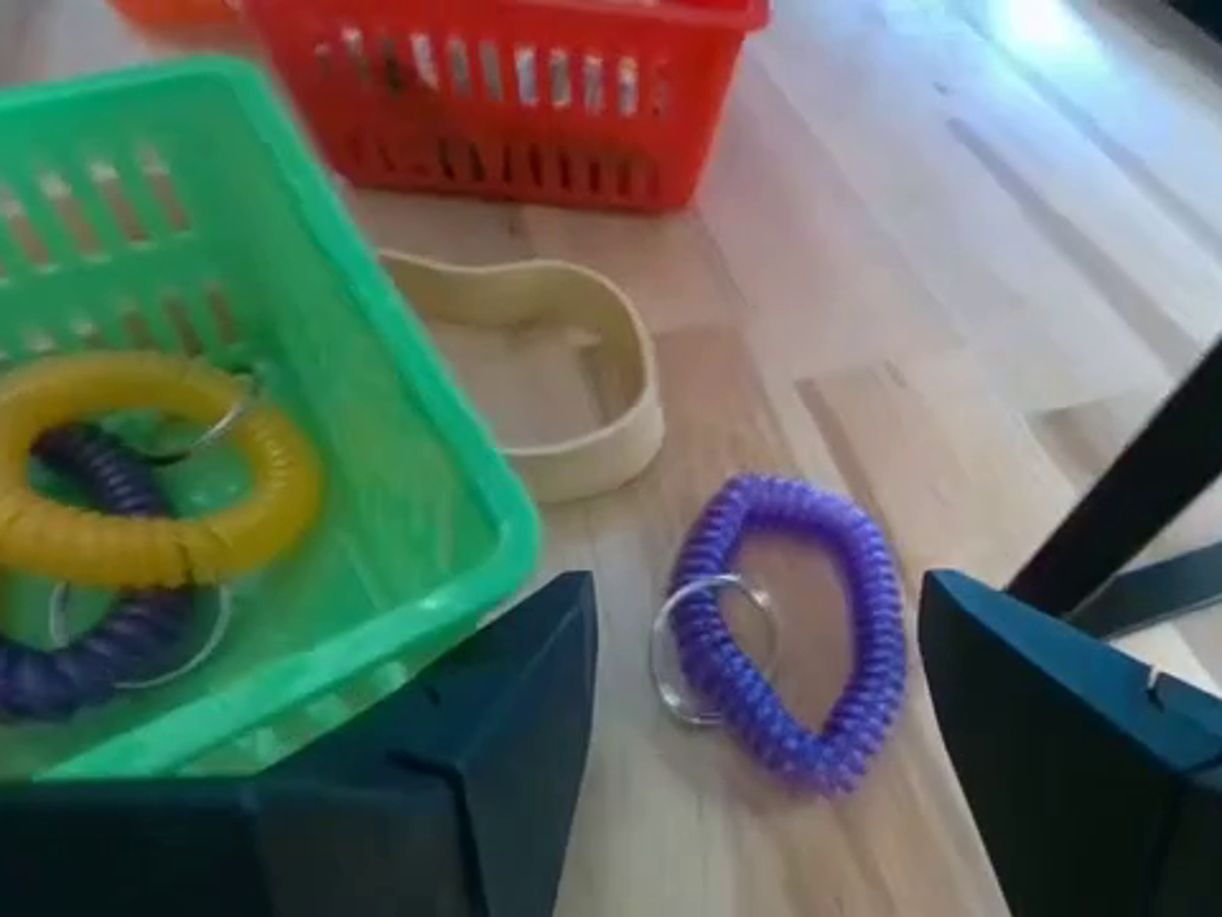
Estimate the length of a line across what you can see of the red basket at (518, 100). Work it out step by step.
Real span: about 9.5 cm
Edge pixels: (299, 105), (721, 105)
Apparent span = 721 - 299 = 422 px
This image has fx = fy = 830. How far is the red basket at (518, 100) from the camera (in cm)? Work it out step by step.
Depth = focal length * real span / apparent span = 830 * 9.5 / 422 = 18.7 cm
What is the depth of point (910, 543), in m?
0.159
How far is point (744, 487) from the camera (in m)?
0.156
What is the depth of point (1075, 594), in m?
0.123
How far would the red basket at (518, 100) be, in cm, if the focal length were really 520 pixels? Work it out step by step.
Depth = focal length * real span / apparent span = 520 * 9.5 / 422 = 11.7 cm
